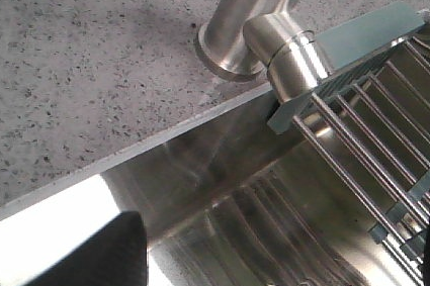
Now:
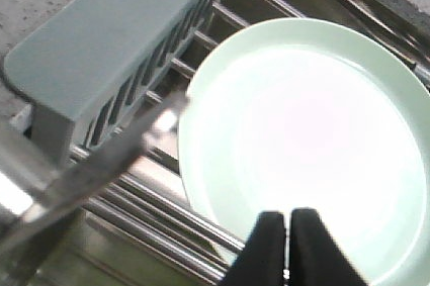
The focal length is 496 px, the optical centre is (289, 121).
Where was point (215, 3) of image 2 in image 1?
[387, 61]
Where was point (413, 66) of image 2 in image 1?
out of view
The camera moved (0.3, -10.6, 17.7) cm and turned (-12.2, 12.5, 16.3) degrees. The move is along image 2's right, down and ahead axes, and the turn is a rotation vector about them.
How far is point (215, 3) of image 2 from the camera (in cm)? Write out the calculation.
Same point in image 1: (387, 61)
Lens distortion: small
Corrected for the turn = (387, 61) rotated by (12.2, -12.5, -16.3) degrees = (244, -59)
Disparity in y = -59 - 3 = -62 px
Pixels from centre = -59 - 121 = -180 px
Depth = (focal length * move down - pixels from centre * move ahead) / disparity = (496 * (-10.6) - (-180) * 17.7) / (-62) = (-5257.6 - (-3186)) / (-62) = -2071.6 / (-62) = 33.4 cm
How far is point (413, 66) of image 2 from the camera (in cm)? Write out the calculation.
Same point in image 1: out of view, so can't triangulate
Estimated depth: about 34.9 cm
